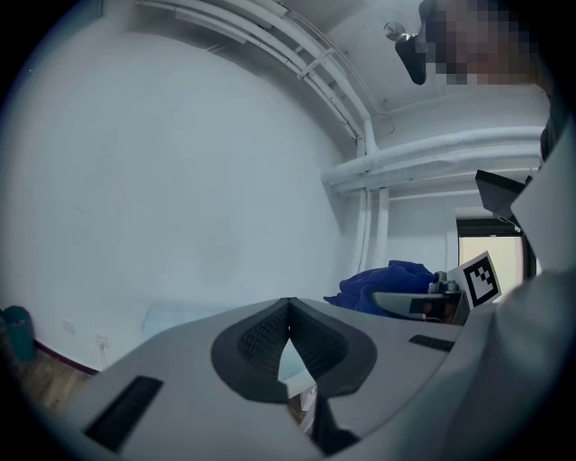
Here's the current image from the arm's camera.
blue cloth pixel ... <386, 281>
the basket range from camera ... Not in frame.
